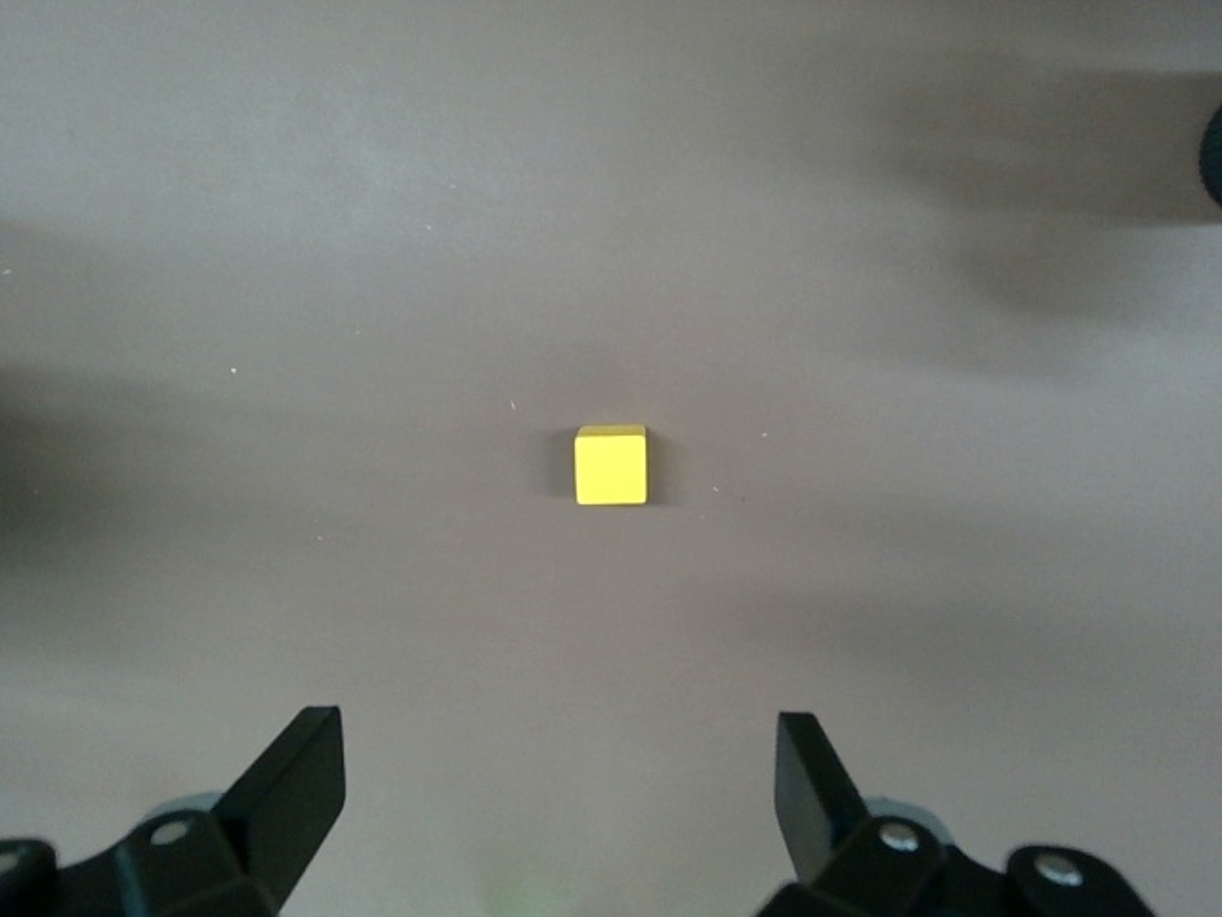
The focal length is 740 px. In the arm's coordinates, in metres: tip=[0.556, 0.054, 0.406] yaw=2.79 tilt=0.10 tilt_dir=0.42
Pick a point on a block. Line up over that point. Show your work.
Block: pixel (608, 453)
Going straight down, the gripper lands at: (630, 451)
Error right in the image ≈ -0.015 m
Error up in the image ≈ -0.001 m
Image right, in the arm's axes = (cos(yaw), sin(yaw)) = (cos(2.79), sin(2.79)) = (-0.939, 0.344)
Image up, in the arm's axes = (-sin(yaw), cos(yaw)) = (-0.344, -0.939)
Move = error right × image right + error up × image up = -0.015 × (-0.939, 0.344) + (-0.001) × (-0.344, -0.939) = (0.014, -0.004) m
New position = tip + move = (0.556, 0.054) + (0.014, -0.004) = (0.570, 0.050) m
Distance to move = √(0.014² + (-0.004)²) = 0.015 m
Lined up before moving (within 0.02 m)? 0.015 < 0.02, so yes
